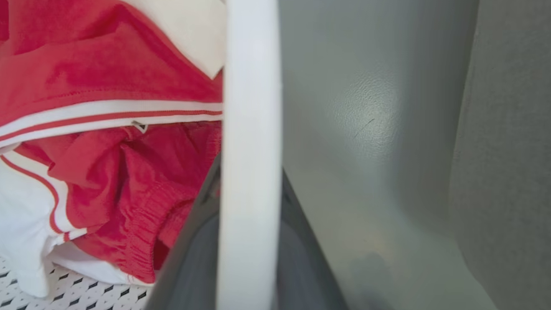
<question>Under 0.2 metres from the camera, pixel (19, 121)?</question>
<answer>Yes</answer>
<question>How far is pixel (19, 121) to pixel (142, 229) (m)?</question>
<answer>0.076 metres</answer>
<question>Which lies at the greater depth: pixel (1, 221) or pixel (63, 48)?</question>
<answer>Pixel (1, 221)</answer>
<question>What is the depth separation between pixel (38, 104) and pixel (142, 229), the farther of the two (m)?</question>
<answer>0.026 metres</answer>
